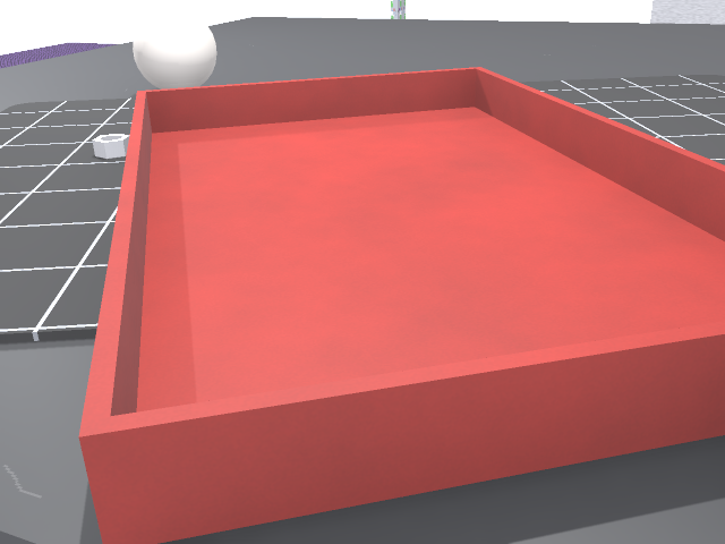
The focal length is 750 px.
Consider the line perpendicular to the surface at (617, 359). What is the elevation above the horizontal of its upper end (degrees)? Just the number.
0
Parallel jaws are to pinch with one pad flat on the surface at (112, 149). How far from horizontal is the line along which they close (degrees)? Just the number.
0
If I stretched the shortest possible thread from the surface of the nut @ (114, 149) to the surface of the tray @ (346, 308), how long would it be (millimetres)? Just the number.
5
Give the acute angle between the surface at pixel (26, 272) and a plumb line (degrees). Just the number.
90
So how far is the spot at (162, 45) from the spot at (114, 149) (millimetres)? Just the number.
148
